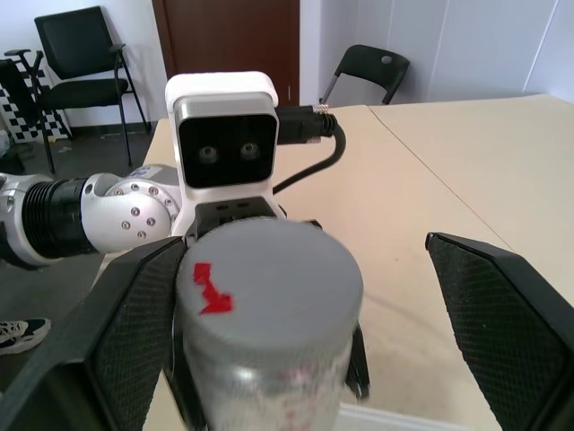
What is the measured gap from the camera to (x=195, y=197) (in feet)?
0.55

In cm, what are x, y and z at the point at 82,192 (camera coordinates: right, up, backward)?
(-12.9, 1.3, -22.8)

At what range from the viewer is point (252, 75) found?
0.15m

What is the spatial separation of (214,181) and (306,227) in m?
0.07

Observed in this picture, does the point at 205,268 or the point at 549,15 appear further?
the point at 549,15

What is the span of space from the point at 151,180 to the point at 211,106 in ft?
0.37

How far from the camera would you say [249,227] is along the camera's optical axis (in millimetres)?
101

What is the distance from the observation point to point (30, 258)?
0.23 m

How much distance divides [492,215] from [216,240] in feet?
1.28

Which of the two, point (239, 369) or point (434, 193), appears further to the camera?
point (434, 193)

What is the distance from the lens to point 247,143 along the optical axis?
0.15 meters

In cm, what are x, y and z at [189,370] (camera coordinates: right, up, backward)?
(-2.4, -4.1, -9.2)

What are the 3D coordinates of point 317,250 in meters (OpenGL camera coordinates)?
(0.009, -0.010, -0.093)

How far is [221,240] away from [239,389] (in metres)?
0.04

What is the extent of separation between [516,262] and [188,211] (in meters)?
0.14

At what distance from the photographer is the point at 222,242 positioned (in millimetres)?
95

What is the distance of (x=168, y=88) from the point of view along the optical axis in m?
0.14

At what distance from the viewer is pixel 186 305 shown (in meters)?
0.08

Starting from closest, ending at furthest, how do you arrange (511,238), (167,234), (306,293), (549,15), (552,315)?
(552,315), (306,293), (167,234), (511,238), (549,15)

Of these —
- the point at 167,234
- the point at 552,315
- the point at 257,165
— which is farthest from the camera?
the point at 167,234

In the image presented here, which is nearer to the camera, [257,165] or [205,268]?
[205,268]

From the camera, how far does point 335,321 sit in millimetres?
75
